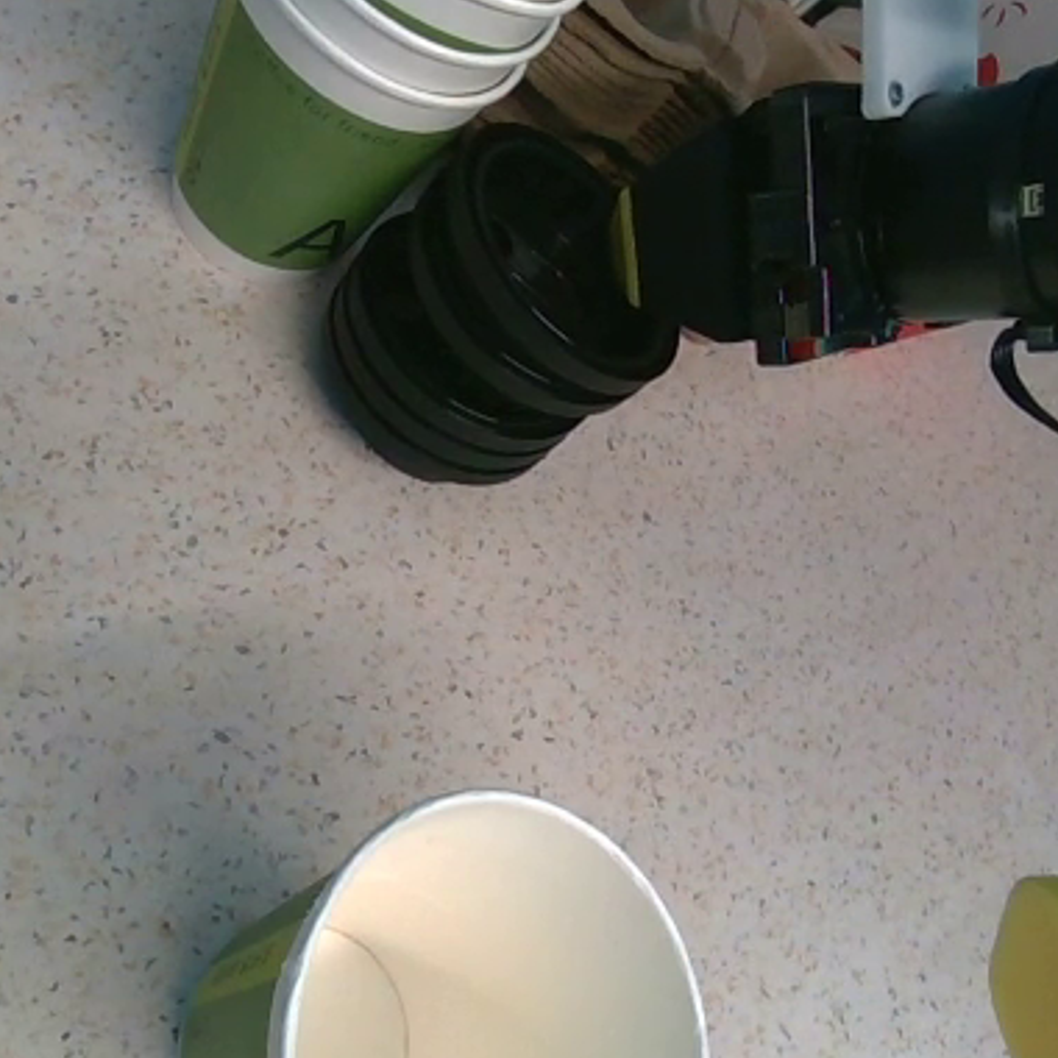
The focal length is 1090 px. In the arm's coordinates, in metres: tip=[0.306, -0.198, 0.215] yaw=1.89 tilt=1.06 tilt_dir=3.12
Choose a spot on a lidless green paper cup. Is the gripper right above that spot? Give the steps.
Lidless green paper cup: pixel (469, 1020)
Spot straight below the gripper: (30, 1037)
Gap right in the picture ~ 0.097 m
Gap up in the picture ~ 0.006 m
Picture right, in the arm's axes = (cos(yaw), sin(yaw)) = (cos(1.89), sin(1.89)) = (-0.314, 0.949)
Picture up, in the arm's axes = (-sin(yaw), cos(yaw)) = (-0.949, -0.314)
Move = gap right * picture right + gap up * picture up = 0.097 * (-0.314, 0.949) + 0.006 * (-0.949, -0.314) = (-0.036, 0.090) m
Target = tip + move = (0.306, -0.198) + (-0.036, 0.090) = (0.270, -0.108) m
Distance to move = sqrt((-0.036)**2 + 0.090**2) = 0.097 m
Lined up (within 0.02 m)? 0.097 >= 0.02, so no
